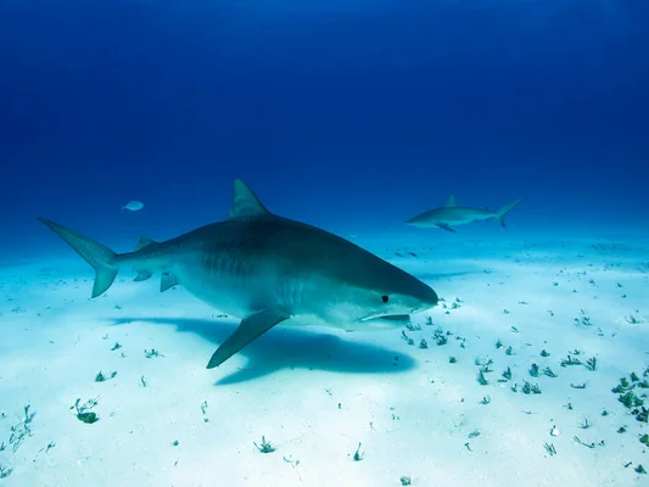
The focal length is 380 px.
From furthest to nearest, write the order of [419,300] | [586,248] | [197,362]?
[586,248], [197,362], [419,300]

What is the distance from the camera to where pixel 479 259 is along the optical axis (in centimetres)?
1497

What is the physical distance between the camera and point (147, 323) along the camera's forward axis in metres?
7.07

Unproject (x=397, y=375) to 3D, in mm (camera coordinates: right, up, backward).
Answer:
(865, -1564, -4430)

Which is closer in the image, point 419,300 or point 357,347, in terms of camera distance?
point 419,300

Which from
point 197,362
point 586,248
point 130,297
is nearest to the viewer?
point 197,362

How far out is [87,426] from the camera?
3610 mm

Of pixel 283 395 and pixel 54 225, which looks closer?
pixel 283 395

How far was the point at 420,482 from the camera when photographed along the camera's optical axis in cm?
276

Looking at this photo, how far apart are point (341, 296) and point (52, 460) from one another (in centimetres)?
280

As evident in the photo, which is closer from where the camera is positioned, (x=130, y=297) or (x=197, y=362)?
(x=197, y=362)

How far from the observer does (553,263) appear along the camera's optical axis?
13214 mm

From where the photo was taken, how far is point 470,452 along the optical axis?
3.07 m

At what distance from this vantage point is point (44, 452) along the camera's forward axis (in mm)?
3238

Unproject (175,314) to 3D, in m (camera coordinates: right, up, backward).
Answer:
(-3.07, -1.47, -7.78)

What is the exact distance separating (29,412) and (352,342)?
3.90 metres

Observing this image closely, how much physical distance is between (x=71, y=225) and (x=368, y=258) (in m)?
72.1

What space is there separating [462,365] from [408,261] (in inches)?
415

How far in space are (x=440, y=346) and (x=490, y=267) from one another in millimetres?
8359

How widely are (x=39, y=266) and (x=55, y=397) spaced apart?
2090 centimetres

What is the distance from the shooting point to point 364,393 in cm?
401

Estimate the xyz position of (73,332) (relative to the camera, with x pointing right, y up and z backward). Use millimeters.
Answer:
(-4391, -1570, -6607)

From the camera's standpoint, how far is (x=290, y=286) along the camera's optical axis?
13.6 feet
